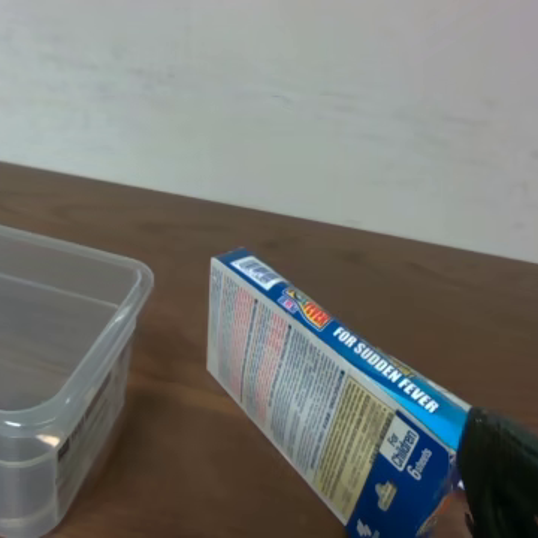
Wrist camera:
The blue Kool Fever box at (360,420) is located 15.8 cm from the end effector's fingertips.
